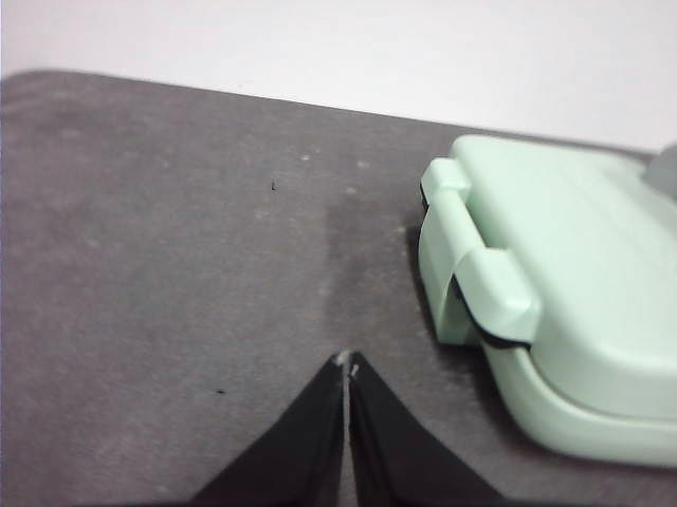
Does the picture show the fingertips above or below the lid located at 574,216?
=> below
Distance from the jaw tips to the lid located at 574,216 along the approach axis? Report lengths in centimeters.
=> 17cm
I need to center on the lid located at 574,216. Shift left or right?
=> right
